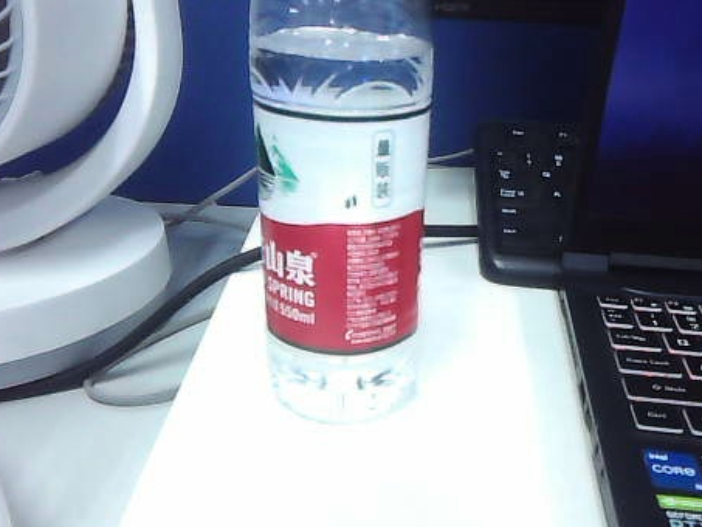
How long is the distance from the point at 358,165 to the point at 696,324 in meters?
0.19

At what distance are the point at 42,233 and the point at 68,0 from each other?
0.468 feet

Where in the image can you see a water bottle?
(341, 161)

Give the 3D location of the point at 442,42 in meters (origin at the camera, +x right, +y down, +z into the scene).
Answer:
(0.075, -0.181, 0.575)

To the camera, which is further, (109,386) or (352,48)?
(109,386)

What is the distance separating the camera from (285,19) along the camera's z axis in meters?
0.22

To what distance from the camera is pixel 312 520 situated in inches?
9.29

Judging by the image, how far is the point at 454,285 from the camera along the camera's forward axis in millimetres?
387

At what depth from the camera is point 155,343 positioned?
1.383ft

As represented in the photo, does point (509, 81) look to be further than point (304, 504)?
Yes

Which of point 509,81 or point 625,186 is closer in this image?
point 625,186

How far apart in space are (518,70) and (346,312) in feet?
1.29

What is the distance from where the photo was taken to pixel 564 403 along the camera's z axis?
291 millimetres

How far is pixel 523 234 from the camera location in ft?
1.32

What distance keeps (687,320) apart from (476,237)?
152mm

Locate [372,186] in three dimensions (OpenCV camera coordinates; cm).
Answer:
(0.7, -2.6, 23.9)

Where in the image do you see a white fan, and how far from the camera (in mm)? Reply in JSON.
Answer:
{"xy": [16, 134], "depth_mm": 346}

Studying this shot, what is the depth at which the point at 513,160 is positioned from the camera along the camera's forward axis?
0.46 m

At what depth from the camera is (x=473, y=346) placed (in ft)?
1.09
